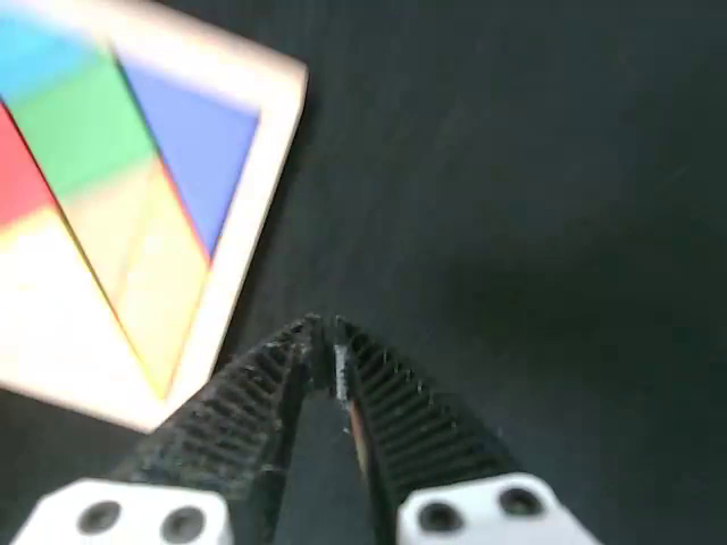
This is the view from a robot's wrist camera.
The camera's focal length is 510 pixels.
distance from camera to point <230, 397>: 101 millimeters
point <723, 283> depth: 188 millimeters
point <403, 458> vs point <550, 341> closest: point <403, 458>
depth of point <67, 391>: 171 millimeters
